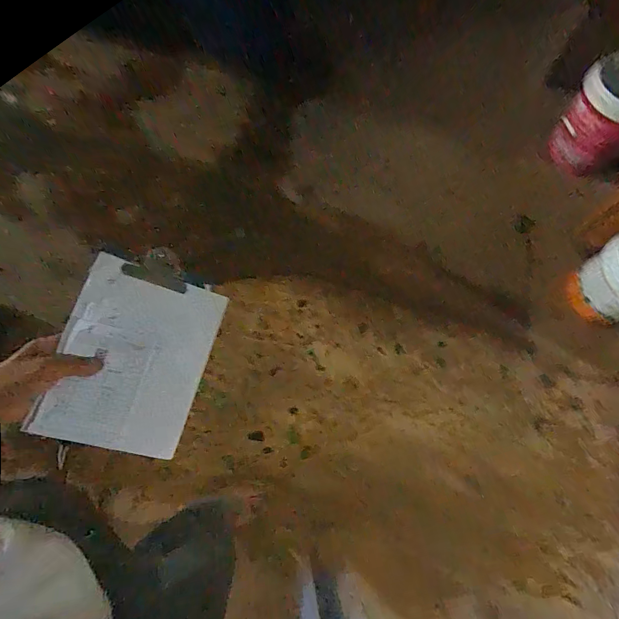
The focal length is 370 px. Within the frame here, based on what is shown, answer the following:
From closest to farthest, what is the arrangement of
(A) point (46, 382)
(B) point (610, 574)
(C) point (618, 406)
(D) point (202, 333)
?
1. (A) point (46, 382)
2. (D) point (202, 333)
3. (B) point (610, 574)
4. (C) point (618, 406)

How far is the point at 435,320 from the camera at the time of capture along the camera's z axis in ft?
4.076

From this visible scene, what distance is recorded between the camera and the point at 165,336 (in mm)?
498

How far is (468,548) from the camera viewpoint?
105.2cm

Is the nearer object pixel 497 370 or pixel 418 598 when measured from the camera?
pixel 418 598

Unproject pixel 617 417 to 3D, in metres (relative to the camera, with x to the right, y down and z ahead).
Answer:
(0.950, 0.331, 1.134)

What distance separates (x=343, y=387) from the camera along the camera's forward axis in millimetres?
1214

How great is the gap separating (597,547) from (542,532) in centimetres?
12.4

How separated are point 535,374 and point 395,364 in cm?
46.5

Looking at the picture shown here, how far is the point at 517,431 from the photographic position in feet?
3.751

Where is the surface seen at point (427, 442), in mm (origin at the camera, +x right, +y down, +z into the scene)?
(367, 415, 1148)

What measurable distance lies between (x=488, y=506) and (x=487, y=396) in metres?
0.319

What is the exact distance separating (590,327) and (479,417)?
49.6 centimetres

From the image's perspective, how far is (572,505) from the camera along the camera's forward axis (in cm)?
102.2

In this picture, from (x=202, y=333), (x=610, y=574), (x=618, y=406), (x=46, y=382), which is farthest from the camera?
(x=618, y=406)

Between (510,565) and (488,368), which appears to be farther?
(488,368)

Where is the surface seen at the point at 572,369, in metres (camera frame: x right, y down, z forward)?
(0.847, 0.192, 1.186)

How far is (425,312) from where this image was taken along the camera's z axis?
1.237 m

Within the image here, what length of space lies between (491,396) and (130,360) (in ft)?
3.646

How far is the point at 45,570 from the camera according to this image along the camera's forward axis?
32.5cm

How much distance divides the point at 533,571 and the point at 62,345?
125.6cm

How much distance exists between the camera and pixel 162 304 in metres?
0.502
